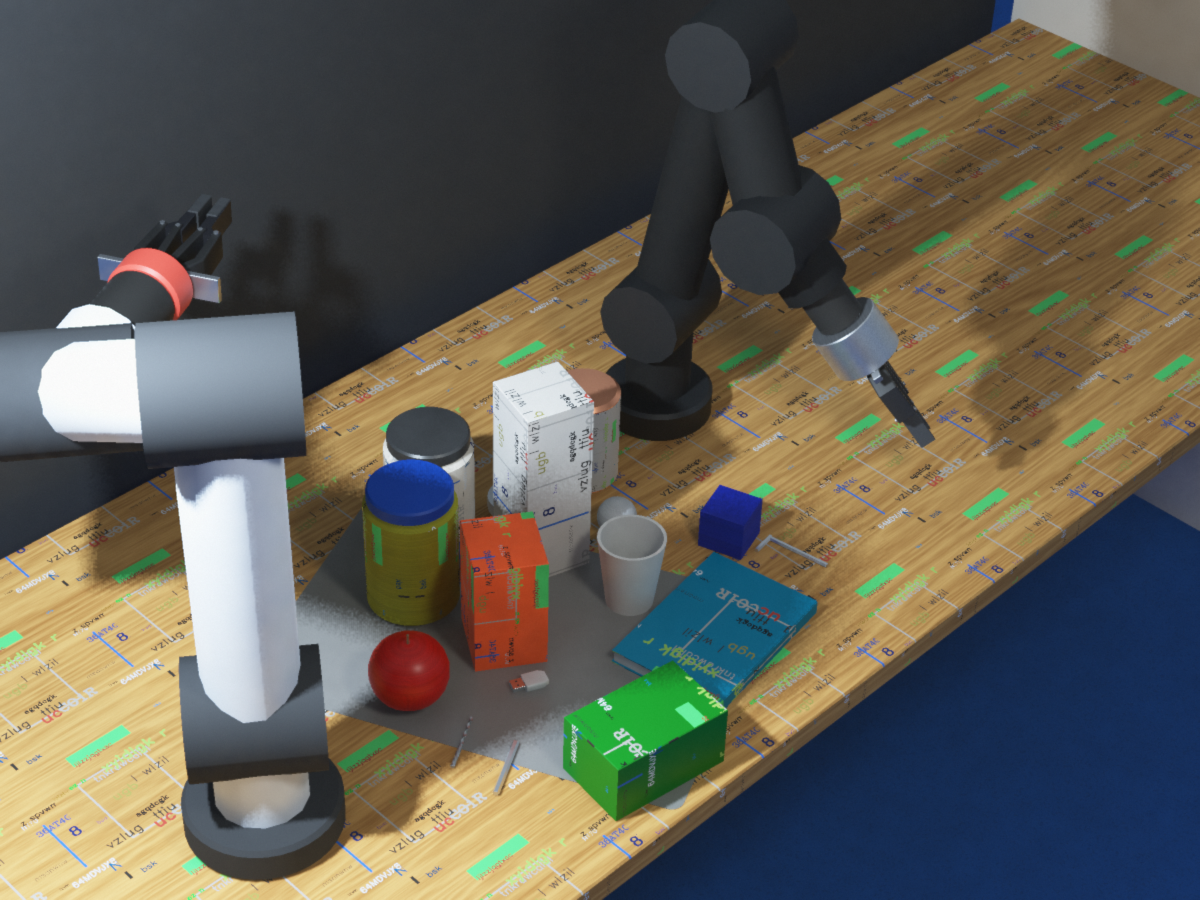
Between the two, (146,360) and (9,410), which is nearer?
(146,360)

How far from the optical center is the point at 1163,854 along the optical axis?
109.43 inches

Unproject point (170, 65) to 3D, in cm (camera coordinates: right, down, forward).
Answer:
(-40.3, -36.1, 211.0)

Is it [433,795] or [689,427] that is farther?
[689,427]

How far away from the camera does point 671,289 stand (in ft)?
7.36

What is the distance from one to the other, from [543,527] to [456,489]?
0.10 metres

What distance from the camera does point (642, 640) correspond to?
2.09 m

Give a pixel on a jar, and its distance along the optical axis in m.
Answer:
[411,542], 2.042 m

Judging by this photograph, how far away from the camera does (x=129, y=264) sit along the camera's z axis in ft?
6.31

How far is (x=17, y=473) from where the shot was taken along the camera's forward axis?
7.259 feet

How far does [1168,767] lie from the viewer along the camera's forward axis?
2894 millimetres

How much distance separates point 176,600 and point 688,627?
487 millimetres

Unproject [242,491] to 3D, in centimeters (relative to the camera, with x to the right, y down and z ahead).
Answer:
(-26.0, 3.0, 163.5)

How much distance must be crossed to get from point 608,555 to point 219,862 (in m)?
0.46

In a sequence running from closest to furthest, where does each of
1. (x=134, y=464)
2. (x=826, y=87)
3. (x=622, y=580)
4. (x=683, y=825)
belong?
(x=683, y=825), (x=622, y=580), (x=134, y=464), (x=826, y=87)

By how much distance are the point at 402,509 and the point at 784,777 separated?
3.274 feet

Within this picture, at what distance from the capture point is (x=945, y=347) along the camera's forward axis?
8.155ft

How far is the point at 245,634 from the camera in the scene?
1728 millimetres
